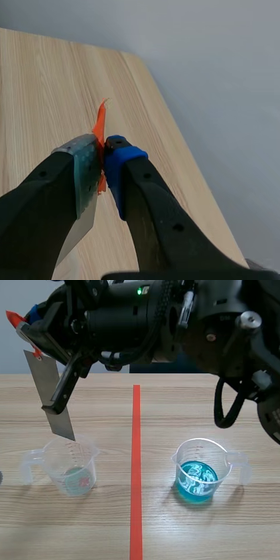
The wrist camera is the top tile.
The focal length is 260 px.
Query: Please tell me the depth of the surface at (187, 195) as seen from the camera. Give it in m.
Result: 0.534 m
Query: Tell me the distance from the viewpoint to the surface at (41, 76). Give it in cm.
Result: 55.3 cm
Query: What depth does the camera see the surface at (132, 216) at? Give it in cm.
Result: 9.4 cm
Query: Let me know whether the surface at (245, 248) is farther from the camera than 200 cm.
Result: no
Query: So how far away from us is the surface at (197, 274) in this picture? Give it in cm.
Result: 4.5 cm
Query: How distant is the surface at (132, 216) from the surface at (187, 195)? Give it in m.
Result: 0.459 m
